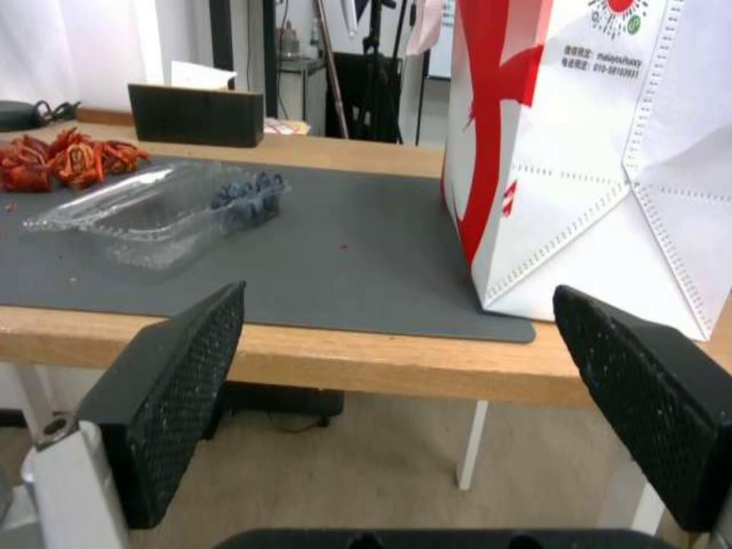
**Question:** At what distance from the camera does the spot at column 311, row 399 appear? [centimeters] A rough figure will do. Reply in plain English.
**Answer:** Estimated at 126 centimetres.

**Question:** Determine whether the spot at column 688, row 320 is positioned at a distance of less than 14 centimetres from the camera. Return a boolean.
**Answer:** False

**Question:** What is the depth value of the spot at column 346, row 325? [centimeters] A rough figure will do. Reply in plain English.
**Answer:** 30 centimetres from the camera.

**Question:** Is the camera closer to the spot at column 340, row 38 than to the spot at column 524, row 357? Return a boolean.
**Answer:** False

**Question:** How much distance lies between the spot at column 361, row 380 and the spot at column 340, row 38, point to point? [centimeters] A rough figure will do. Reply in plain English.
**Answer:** That's roughly 273 centimetres.

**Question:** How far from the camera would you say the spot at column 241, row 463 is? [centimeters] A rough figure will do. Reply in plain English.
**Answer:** The spot at column 241, row 463 sits about 112 centimetres away.

